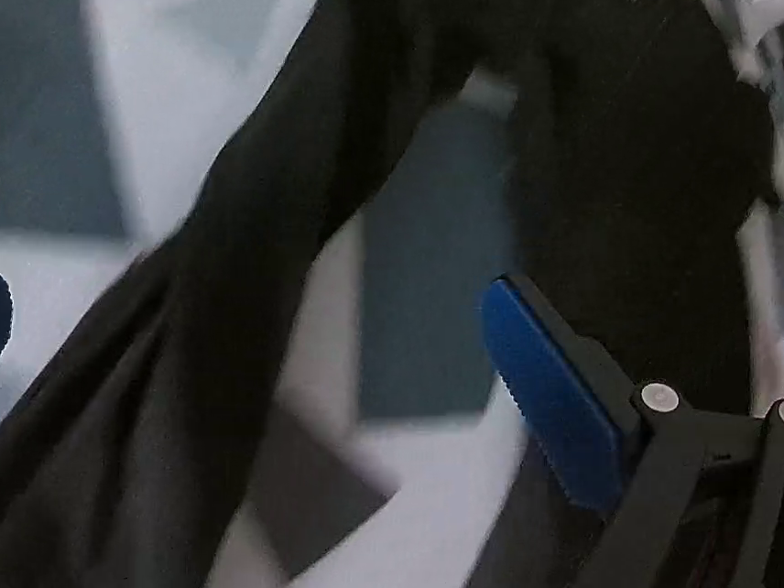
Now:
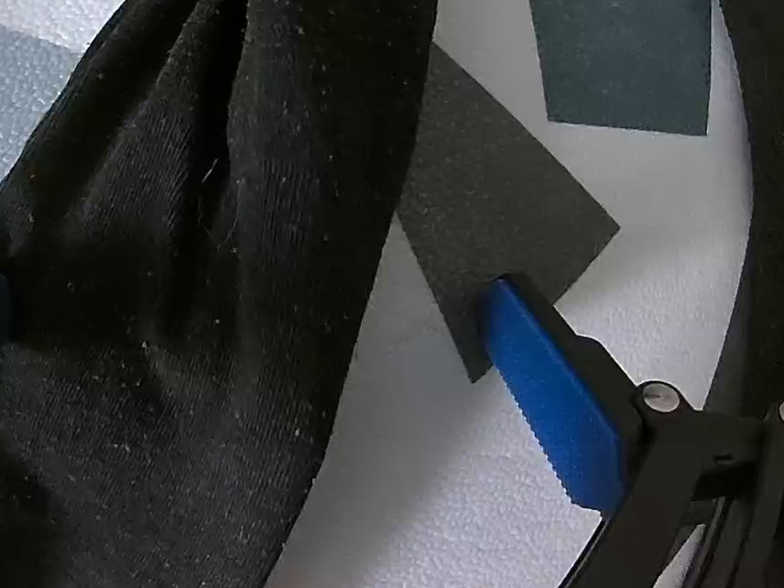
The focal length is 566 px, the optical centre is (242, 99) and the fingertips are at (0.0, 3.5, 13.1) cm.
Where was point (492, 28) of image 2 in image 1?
[325, 365]
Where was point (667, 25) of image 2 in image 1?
[471, 336]
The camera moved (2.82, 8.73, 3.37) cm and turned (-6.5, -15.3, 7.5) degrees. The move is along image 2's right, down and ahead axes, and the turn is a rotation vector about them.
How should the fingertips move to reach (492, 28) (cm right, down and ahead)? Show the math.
Match in image 1: (325, 365)
Lens distortion: too large to triangulate
Estimated depth ≈ 13.7 cm
Right of the camera ≈ 6.5 cm
Down from the camera ≈ -1.8 cm
Offset = (right, down, depth) − fingertips = (6.5, -1.8, 13.7) − (0.0, 3.5, 13.1) = (6.5, -5.3, 0.6) cm
Between the fingers? no
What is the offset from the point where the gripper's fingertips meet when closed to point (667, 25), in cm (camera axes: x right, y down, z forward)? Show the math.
Match in image 1: (471, 336)
Lens distortion: too large to triangulate
Estimated depth ≈ 14.2 cm
Right of the camera ≈ 13.6 cm
Down from the camera ≈ -2.4 cm
Offset = (right, down, depth) − fingertips = (13.6, -2.4, 14.2) − (0.0, 3.5, 13.1) = (13.6, -5.9, 1.1) cm
Between the fingers? no
